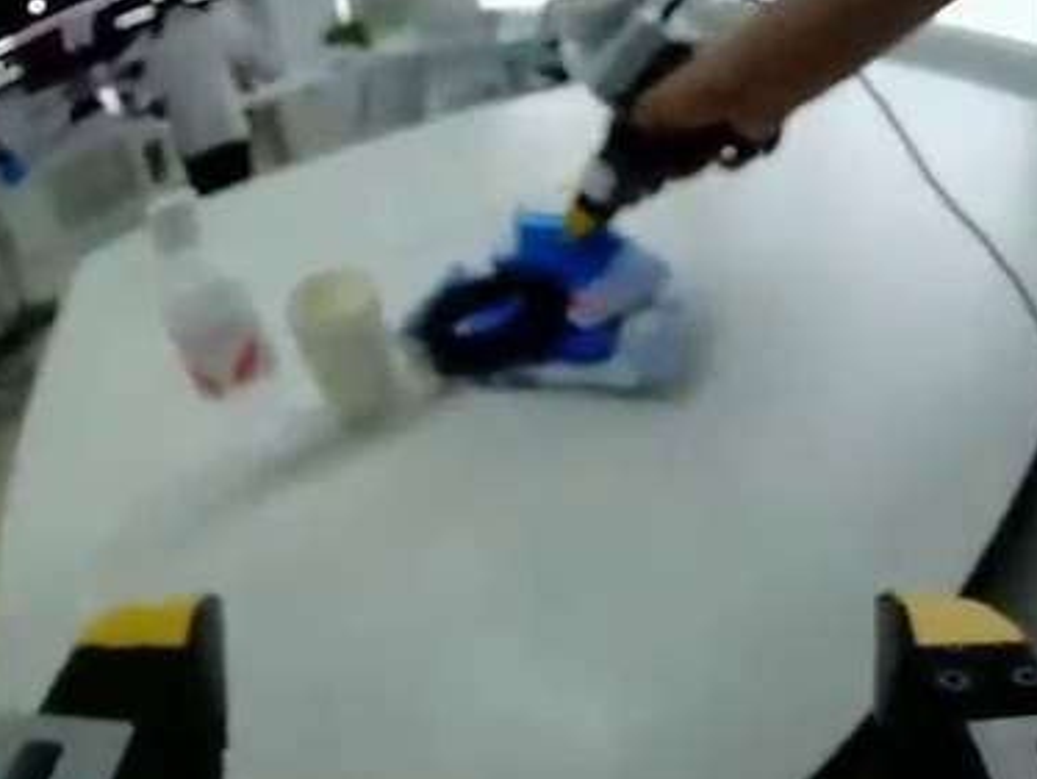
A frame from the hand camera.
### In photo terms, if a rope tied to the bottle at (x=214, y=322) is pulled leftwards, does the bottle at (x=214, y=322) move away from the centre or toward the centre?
Away from the centre.

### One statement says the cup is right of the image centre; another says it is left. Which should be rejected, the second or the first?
The first.

